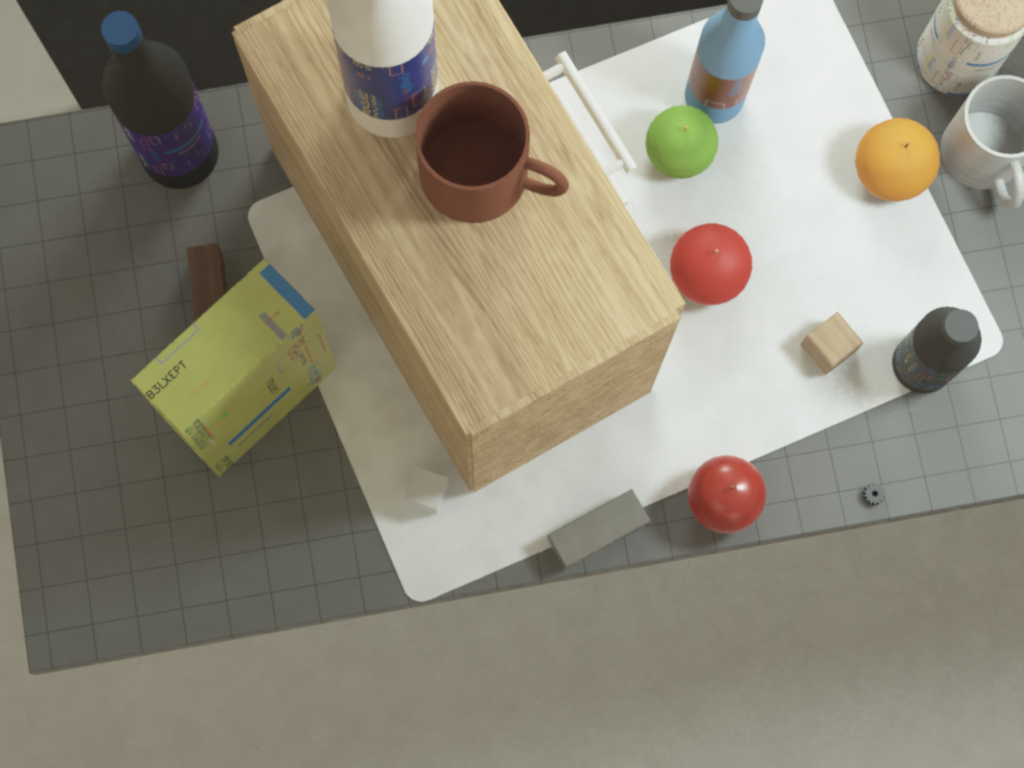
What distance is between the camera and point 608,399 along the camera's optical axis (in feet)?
5.41

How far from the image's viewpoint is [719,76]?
1.69 metres

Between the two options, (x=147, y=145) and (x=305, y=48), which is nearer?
(x=305, y=48)

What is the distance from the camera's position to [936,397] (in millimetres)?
1753

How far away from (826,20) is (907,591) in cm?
96.8

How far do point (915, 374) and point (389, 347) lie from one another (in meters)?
0.49

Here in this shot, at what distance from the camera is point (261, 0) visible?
7.822 feet

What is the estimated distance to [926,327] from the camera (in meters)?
1.65

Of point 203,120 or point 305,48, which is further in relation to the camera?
point 203,120

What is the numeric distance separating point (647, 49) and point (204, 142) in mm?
448

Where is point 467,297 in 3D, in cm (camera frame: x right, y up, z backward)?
(-3.6, 6.9, -147.1)

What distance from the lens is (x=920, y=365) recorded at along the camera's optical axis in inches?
65.95

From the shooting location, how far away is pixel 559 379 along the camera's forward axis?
1.46 metres

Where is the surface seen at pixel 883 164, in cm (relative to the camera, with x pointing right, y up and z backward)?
(35.0, 20.7, -173.1)

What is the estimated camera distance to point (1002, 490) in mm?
1734

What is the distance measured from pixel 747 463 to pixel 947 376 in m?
0.20
